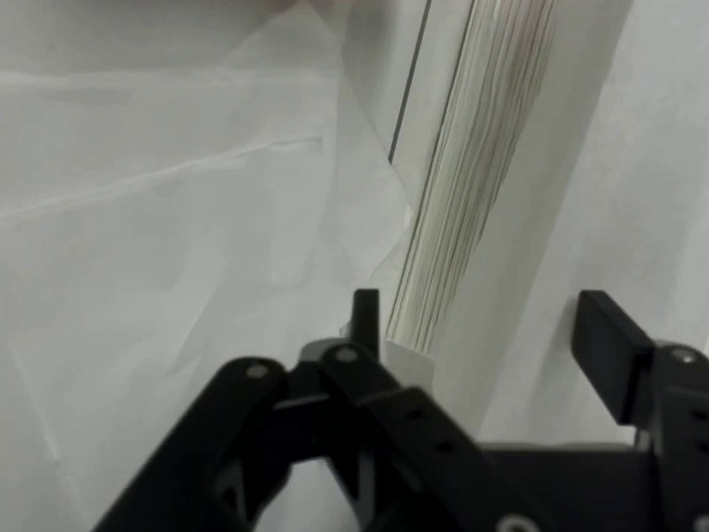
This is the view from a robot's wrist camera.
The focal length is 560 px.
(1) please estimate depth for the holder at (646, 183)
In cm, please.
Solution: 16.7 centimeters
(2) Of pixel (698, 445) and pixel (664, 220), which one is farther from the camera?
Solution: pixel (664, 220)
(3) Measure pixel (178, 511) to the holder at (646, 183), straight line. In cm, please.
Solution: 15.5 centimeters
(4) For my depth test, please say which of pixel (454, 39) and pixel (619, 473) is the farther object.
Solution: pixel (454, 39)
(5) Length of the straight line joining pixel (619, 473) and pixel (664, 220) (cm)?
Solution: 11.3 centimeters
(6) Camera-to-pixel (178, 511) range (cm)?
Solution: 8.1 centimeters
